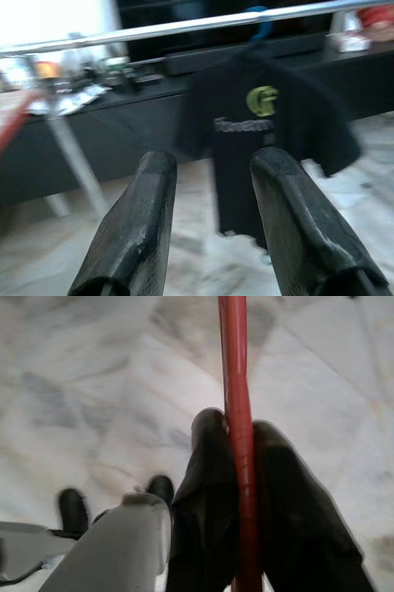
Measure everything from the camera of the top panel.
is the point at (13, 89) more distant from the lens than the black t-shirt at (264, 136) yes
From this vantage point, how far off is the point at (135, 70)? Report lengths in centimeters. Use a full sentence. The camera is separated from the point at (135, 70) by 105.0 centimeters.
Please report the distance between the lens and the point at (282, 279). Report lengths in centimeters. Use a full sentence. Seen from the camera, the point at (282, 279) lies at a depth of 7.3 centimeters.
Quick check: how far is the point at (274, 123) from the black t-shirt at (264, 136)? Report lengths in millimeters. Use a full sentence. A string stretched from the point at (274, 123) to the black t-shirt at (264, 136) would measure 41 millimeters.
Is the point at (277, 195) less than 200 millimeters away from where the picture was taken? yes
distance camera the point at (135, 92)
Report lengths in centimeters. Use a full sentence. Looking through the camera, the point at (135, 92) is about 91.1 centimeters away.
